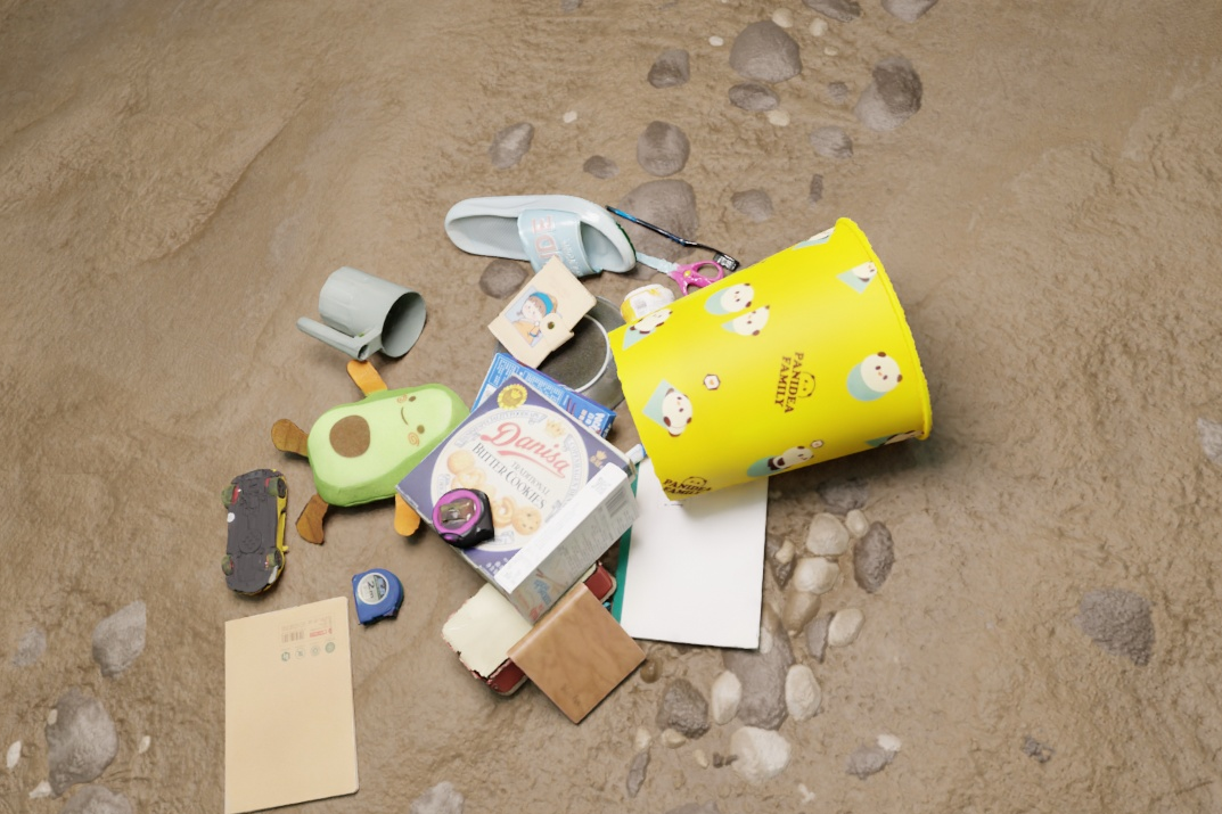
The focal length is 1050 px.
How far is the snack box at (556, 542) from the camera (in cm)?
99.7
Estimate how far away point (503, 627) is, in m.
1.018
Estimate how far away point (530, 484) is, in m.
1.048
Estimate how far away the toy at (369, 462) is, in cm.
117.5
